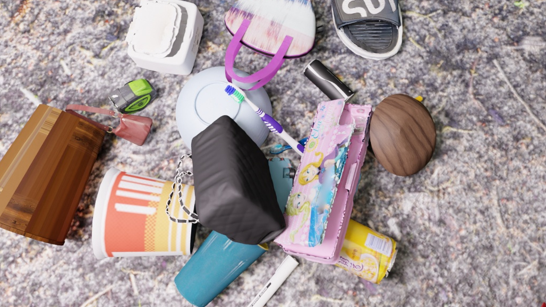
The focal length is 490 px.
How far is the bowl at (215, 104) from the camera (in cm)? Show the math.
Edges: (175, 107), (271, 107)
Physical size across the view ≈ 14.2 cm
Size in the image = 271 − 175 = 96 px
Depth = focal length × physical size ÷ size in the image = 490 × 14.2 ÷ 96 = 72.5 cm
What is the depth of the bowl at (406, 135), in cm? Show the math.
Edges: (403, 93), (403, 176)
Physical size across the view ≈ 11.7 cm
Size in the image = 176 − 93 = 83 px
Depth = focal length × physical size ÷ size in the image = 490 × 11.7 ÷ 83 = 69.1 cm
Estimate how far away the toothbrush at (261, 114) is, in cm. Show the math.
Edges: (227, 85), (304, 150)
Physical size across the view ≈ 14.3 cm
Size in the image = √((304 − 227)² + (150 − 85)²) = 101 px
Depth = focal length × physical size ÷ size in the image = 490 × 14.3 ÷ 101 = 69.4 cm
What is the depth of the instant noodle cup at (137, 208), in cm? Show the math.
Edges: (92, 226), (196, 226)
Physical size across the view ≈ 14.4 cm
Size in the image = 196 − 92 = 104 px
Depth = focal length × physical size ÷ size in the image = 490 × 14.4 ÷ 104 = 67.8 cm
